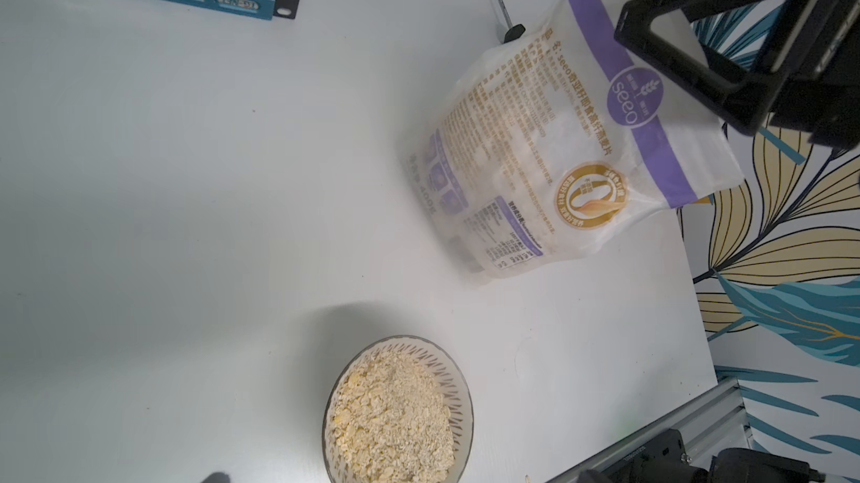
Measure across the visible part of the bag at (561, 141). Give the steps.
Physical size ≈ 13.9 cm
Edges: (513, 41), (608, 240)
Size in pixels = √((608 - 513)² + (240 - 41)²) = 221 px
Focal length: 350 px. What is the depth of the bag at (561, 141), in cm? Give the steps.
Distance = focal length × physical size / size in pixels = 350 × 13.9 / 221 = 22.0 cm
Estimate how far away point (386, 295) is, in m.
0.315
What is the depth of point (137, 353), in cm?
22.6
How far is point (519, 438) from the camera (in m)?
0.356
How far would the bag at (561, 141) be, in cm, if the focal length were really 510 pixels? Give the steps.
Distance = focal length × physical size / size in pixels = 510 × 13.9 / 221 = 32.1 cm
